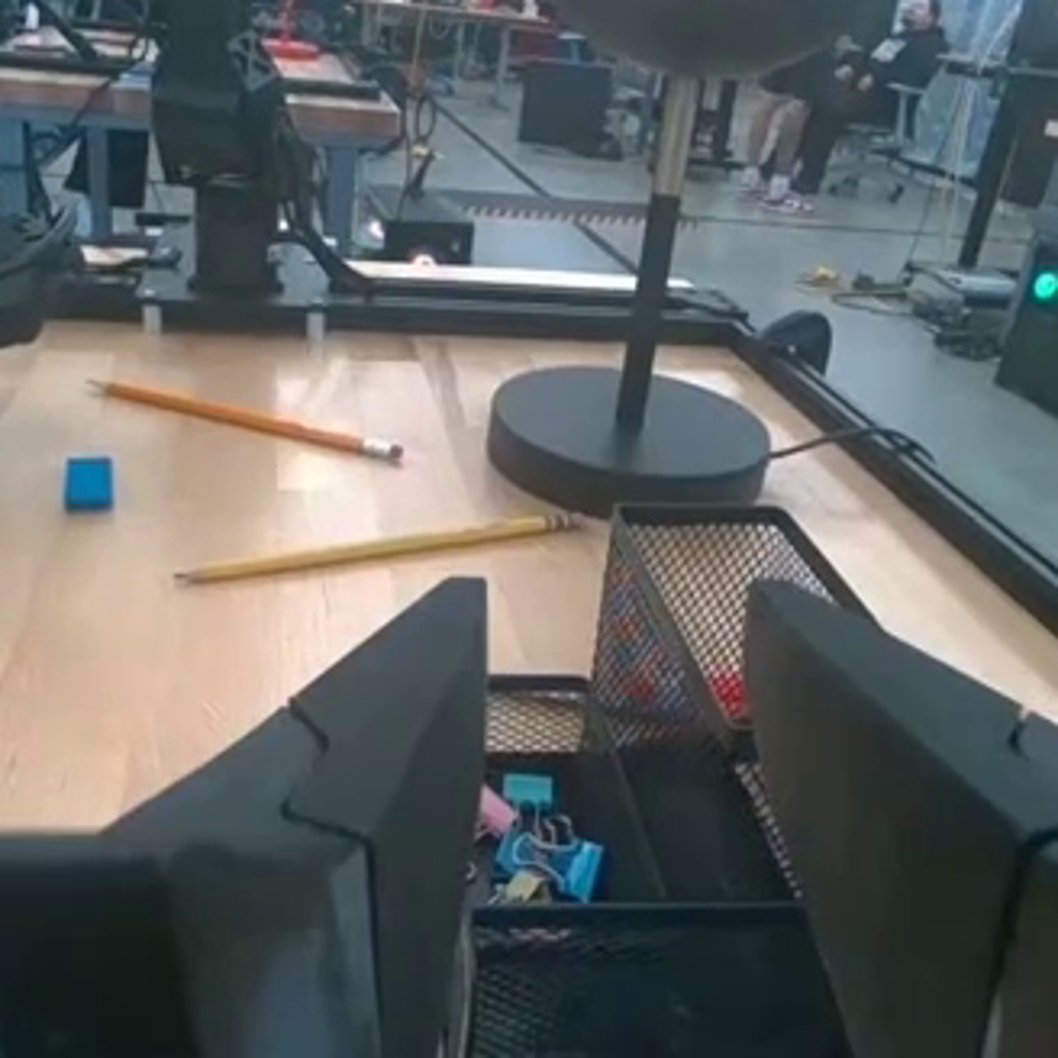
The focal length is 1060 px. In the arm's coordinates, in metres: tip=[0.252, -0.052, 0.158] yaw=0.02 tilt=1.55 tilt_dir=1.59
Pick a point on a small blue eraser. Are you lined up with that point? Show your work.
Small blue eraser: pixel (85, 479)
Spot straight below the gripper: below the picture
Offset right in the picture ≈ -0.186 m
Offset up in the picture ≈ 0.352 m
Picture right, in the arm's axes = (cos(yaw), sin(yaw)) = (cos(0.02), sin(0.02)) = (1.000, 0.020)
Picture up, in the arm's axes = (-sin(yaw), cos(yaw)) = (-0.020, 1.000)
Move = offset right × picture right + offset up × picture up = -0.186 × (1.000, 0.020) + 0.352 × (-0.020, 1.000) = (-0.193, 0.348) m
Target = tip + move = (0.252, -0.052) + (-0.193, 0.348) = (0.059, 0.296) m
Distance to move = √((-0.193)² + 0.348²) = 0.398 m
Lined up (within 0.02 m)? 0.398 ≥ 0.02, so no
